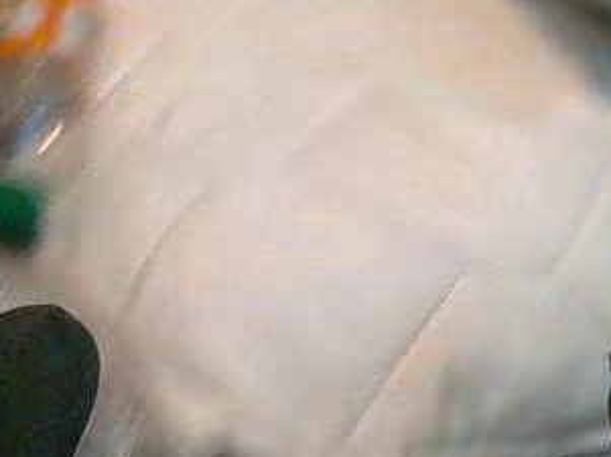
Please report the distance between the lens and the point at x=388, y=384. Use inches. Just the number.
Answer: 12.5
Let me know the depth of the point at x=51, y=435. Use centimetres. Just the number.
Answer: 8.6
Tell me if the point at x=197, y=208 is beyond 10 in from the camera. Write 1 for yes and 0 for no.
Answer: 1
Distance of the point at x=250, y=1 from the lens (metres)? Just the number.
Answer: 0.452
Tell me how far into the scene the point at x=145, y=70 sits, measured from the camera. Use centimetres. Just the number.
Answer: 41.0
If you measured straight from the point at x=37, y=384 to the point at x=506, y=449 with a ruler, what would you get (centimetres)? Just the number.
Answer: 28.7
